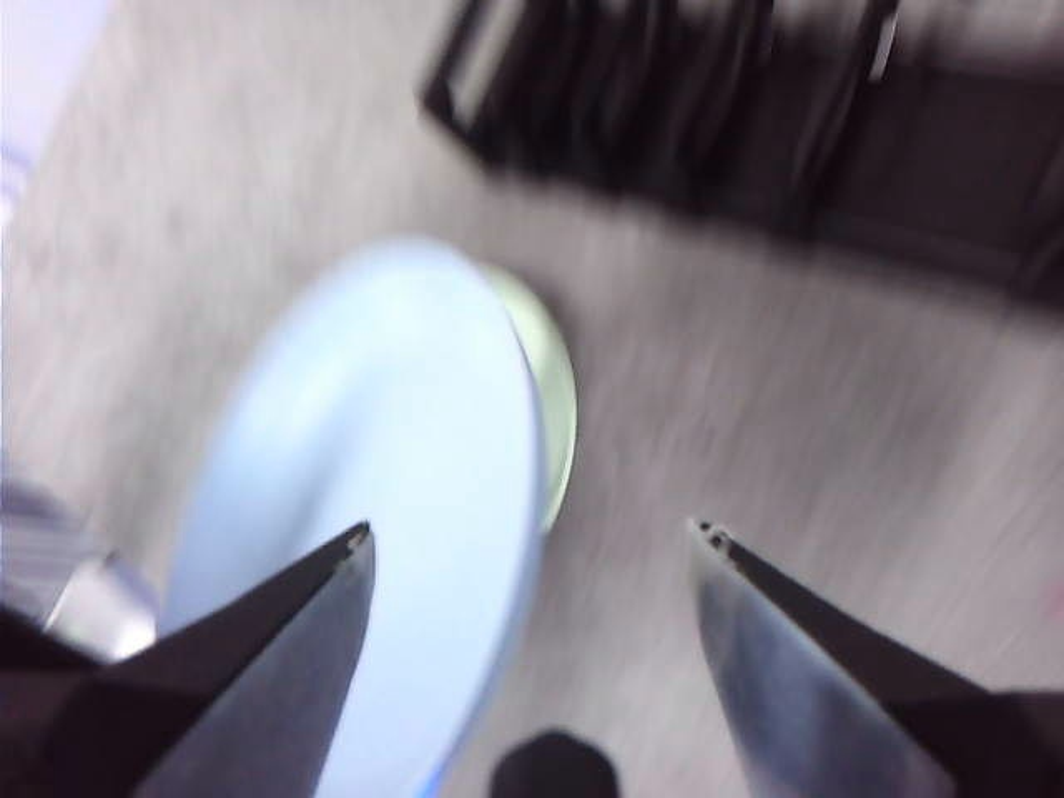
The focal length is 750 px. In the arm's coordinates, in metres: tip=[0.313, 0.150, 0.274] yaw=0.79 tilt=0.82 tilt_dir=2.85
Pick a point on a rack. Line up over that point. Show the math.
Rack: pixel (714, 117)
Spot straight below the gripper: (798, 632)
Error right in the image ≈ -0.009 m
Error up in the image ≈ 0.250 m
Image right, in the arm's axes = (cos(yaw), sin(yaw)) = (cos(0.79), sin(0.79)) = (0.704, 0.710)
Image up, in the arm's axes = (-sin(yaw), cos(yaw)) = (-0.710, 0.704)
Move = error right · image right + error up · image up = -0.009 · (0.704, 0.710) + 0.250 · (-0.710, 0.704) = (-0.184, 0.170) m
Target = tip + move = (0.313, 0.150) + (-0.184, 0.170) = (0.129, 0.320) m
Distance to move = √((-0.184)² + 0.170²) = 0.251 m
Lined up to begin with (within 0.02 m)? 0.251 ≥ 0.02, so no
